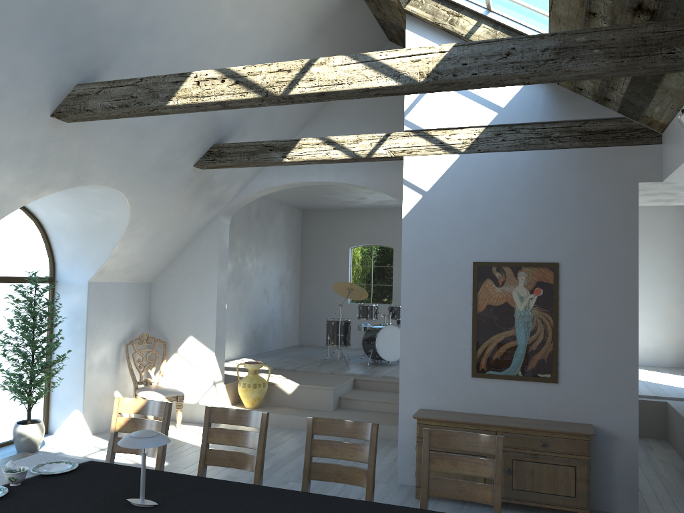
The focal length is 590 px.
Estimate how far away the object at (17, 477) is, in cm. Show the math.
Edges: (2, 470), (28, 470)
Physical span: about 14.2 cm
Apparent span = 28 - 2 = 26 px
Distance from the camera = focal length * physical span / apparent span = 590 * 14.2 / 26 = 322.2 cm
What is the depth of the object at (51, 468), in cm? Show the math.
Edges: (31, 470), (78, 465)
Physical span: about 27.5 cm
Apparent span = sqrt((78 - 31)^2 + (470 - 465)^2) = 47 px
Distance from the camera = focal length * physical span / apparent span = 590 * 27.5 / 47 = 345.2 cm
